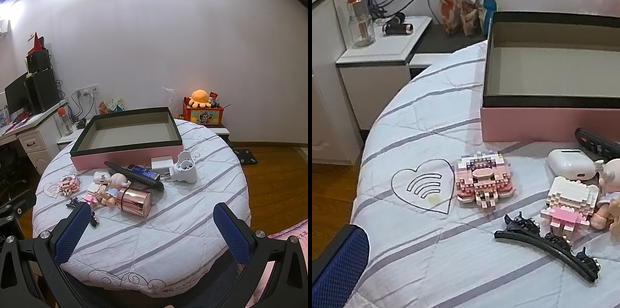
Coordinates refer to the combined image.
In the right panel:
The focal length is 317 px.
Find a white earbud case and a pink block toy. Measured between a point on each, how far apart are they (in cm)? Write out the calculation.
White earbud case: at (574, 161), depth ≈ 29.5 cm
Pink block toy: at (483, 182), depth ≈ 28.1 cm
Difference across the image ≈ 8.8 cm
Depth difference = 29.5 - 28.1 = 1.4 cm
Straight-line distance = √(difference across the image² + depth difference²) = √(8.8² + 1.4²) = 8.9 cm
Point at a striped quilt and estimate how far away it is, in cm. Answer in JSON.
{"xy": [505, 286], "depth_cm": 22.5}
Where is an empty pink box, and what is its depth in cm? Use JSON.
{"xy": [595, 117], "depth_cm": 32.4}
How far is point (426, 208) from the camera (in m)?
0.28
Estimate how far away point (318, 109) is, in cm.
105.6
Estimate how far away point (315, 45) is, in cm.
93.4
